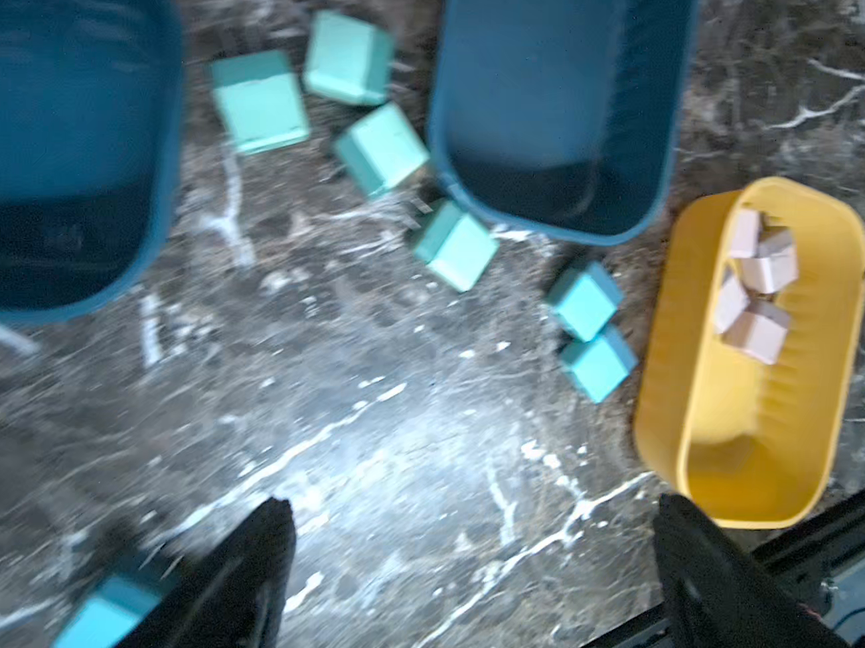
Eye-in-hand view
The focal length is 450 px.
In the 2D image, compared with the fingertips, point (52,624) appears lower.
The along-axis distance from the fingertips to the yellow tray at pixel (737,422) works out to 25.0 cm.
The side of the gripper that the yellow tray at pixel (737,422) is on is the right.
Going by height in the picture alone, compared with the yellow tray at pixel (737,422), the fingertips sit lower.
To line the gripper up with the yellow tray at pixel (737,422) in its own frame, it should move 25.2 cm right and 22.5 cm down.
